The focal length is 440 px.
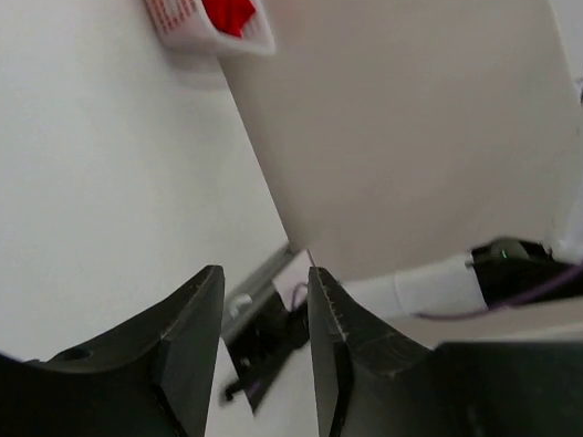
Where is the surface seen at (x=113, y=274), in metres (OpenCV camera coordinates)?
(-0.192, 0.061, 0.460)

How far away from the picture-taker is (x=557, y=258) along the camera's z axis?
1.580ft

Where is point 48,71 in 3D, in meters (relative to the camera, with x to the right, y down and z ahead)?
(-0.260, -0.157, 0.455)

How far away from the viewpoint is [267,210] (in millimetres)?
837

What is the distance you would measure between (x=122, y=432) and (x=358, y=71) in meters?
0.809

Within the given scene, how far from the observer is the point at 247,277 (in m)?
0.706

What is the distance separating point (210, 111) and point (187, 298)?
0.679 metres

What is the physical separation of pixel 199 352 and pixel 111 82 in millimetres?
516

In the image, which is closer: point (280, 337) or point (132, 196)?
point (132, 196)

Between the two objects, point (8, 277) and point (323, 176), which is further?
point (323, 176)

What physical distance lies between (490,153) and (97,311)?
0.668 m

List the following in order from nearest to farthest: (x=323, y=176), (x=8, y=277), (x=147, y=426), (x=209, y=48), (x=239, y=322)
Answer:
(x=147, y=426)
(x=8, y=277)
(x=239, y=322)
(x=209, y=48)
(x=323, y=176)

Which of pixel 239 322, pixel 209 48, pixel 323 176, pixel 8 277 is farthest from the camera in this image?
pixel 323 176

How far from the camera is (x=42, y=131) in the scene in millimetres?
429

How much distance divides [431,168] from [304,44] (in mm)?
329

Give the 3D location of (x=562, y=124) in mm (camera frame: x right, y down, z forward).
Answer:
(442, -154, 718)

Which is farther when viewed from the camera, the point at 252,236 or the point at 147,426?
the point at 252,236

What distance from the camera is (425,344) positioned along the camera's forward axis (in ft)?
2.960

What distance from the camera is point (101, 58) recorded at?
1.752 ft

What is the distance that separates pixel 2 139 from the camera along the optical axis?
1.272 feet

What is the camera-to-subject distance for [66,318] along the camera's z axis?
1.304 ft

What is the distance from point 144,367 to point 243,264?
646 mm

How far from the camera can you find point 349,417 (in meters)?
0.063
